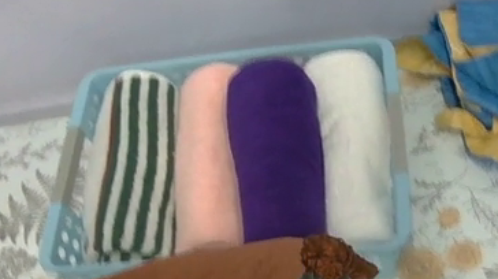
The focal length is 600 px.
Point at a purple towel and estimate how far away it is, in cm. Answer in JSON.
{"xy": [274, 126], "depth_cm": 45.6}
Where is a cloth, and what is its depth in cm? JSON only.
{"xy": [129, 185], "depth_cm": 49.3}
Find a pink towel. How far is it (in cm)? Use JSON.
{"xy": [210, 223], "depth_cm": 46.4}
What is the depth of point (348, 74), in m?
0.506
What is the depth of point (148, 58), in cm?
62.3
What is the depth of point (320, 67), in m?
0.511
